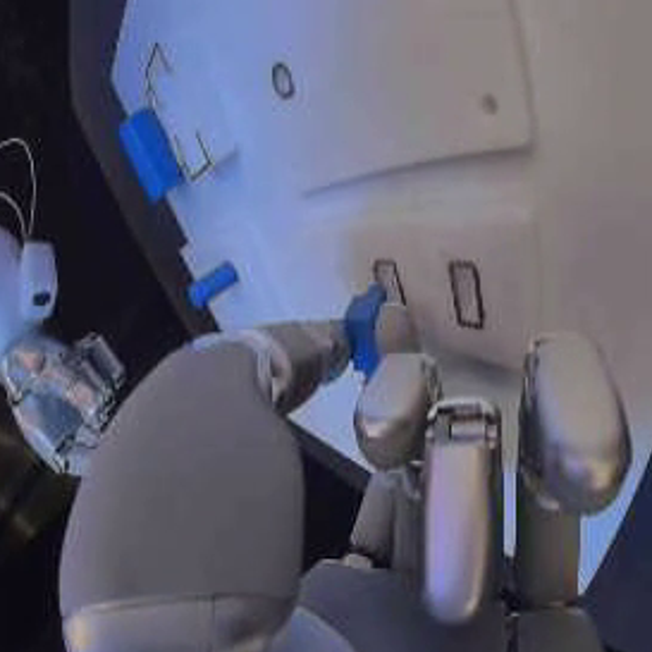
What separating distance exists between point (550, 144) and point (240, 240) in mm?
209

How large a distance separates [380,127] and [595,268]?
0.255 ft

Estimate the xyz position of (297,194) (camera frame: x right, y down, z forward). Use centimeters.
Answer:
(-1.5, -5.5, 16.5)

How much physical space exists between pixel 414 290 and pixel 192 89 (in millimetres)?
149

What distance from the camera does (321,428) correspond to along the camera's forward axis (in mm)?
342

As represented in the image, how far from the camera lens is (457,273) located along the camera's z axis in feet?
0.374

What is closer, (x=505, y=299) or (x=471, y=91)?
(x=471, y=91)

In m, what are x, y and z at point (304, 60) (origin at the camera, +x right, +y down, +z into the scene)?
(-0.008, -0.081, 0.109)

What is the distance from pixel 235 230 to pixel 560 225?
213mm

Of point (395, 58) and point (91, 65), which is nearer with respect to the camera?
point (395, 58)

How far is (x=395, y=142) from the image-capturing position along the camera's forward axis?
102 mm

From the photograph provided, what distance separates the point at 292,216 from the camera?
0.177 metres

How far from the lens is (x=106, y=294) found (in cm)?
60.2

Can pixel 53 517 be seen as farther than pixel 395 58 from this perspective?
Yes

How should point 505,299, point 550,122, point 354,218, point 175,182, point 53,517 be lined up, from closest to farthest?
1. point 550,122
2. point 505,299
3. point 354,218
4. point 175,182
5. point 53,517

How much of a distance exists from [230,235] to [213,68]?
0.359 feet

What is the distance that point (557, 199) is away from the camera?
3.04 inches

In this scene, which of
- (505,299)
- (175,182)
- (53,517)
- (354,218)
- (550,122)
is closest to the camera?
(550,122)

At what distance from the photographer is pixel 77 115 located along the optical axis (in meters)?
0.496

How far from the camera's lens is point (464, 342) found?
5.01 inches

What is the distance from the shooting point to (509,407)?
13.0 centimetres

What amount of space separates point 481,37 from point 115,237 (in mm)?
723

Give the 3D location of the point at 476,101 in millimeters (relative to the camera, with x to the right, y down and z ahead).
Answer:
(41, -51, 77)
